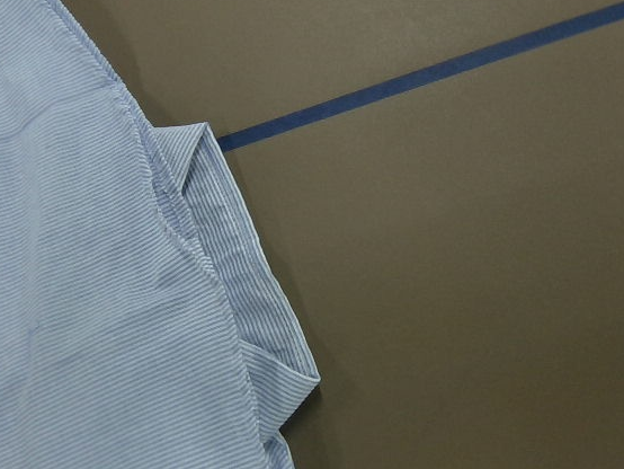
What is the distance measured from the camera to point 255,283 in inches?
11.25

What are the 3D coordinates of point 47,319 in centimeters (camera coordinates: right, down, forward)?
(-14.5, 4.7, 29.1)

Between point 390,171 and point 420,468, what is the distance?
0.513 ft

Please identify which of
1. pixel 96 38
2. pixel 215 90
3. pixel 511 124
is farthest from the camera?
pixel 96 38

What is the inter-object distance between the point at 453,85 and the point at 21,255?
26.5 centimetres

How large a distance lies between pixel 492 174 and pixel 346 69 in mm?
105

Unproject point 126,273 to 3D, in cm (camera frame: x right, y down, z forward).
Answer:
(-10.2, 2.1, 28.9)

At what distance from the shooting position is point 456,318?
26.9 cm

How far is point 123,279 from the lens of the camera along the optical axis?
289 mm

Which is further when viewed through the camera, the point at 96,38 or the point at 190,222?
the point at 96,38

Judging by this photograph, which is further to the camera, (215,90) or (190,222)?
(215,90)

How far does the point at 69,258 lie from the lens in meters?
0.297

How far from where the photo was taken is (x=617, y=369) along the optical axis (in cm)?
25.1

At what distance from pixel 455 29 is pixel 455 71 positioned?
26 millimetres

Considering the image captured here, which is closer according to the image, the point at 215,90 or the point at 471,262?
the point at 471,262

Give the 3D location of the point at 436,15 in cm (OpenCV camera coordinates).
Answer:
(7.3, -12.9, 30.6)

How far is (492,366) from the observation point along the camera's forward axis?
26.1 centimetres

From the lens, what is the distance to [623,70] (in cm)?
28.0

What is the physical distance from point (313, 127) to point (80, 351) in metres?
0.178

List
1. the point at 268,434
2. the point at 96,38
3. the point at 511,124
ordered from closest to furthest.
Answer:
the point at 268,434 < the point at 511,124 < the point at 96,38

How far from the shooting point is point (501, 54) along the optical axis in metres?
0.294

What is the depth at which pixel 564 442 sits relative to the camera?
0.248 metres
